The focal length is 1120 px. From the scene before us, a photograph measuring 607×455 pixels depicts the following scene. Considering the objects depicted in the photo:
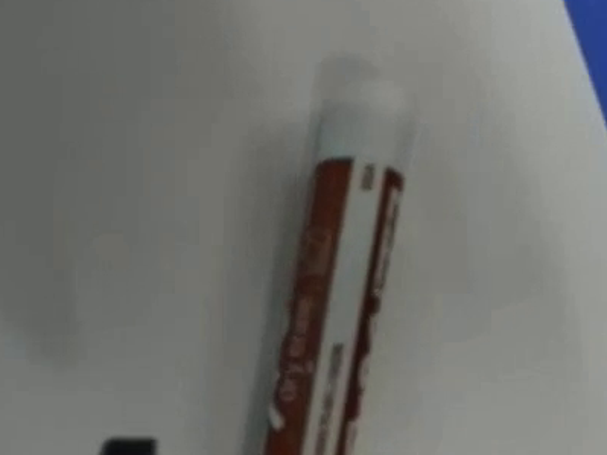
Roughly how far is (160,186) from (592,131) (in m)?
0.111

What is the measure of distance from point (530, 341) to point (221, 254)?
76mm

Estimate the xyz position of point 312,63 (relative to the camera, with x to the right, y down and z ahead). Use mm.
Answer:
(2, -33, 236)

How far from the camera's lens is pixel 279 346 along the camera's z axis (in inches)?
8.39

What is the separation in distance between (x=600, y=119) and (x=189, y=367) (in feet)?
0.403

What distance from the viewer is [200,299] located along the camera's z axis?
0.696 ft

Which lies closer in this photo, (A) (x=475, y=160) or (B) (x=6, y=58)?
(B) (x=6, y=58)

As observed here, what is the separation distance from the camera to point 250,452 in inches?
8.26

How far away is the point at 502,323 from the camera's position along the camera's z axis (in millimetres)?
246

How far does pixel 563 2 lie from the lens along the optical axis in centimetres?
27.4

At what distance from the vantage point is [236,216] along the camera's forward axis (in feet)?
0.721

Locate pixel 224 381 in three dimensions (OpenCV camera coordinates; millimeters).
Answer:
(-15, 29, 211)

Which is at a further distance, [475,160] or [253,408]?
[475,160]

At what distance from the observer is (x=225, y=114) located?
0.224 meters

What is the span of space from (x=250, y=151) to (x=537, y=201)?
2.85 inches

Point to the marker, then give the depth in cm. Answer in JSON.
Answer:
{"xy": [335, 326], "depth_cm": 20.9}

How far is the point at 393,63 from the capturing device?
0.809ft

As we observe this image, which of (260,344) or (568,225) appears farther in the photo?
(568,225)
